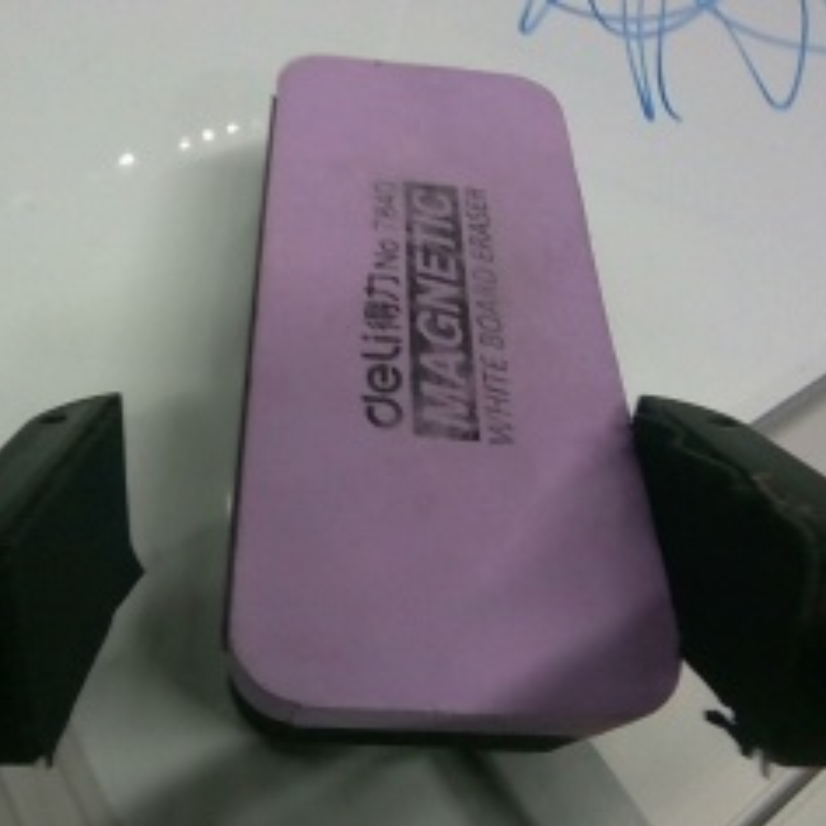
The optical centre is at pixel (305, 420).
Where would the purple eraser be in the camera's coordinate system (x right, y down, z forward)? Give x, y, z in centimetres.
1.6, 2.0, 8.3

